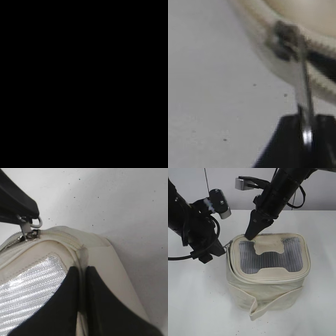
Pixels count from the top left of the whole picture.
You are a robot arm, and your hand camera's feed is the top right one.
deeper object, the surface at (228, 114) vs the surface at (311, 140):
the surface at (228, 114)
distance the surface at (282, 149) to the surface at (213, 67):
6.3 in
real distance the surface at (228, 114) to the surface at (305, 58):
5.9 in
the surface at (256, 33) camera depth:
4.3 in
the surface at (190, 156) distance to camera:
10.0 in
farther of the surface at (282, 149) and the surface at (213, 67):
the surface at (213, 67)
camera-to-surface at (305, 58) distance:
4.1 in
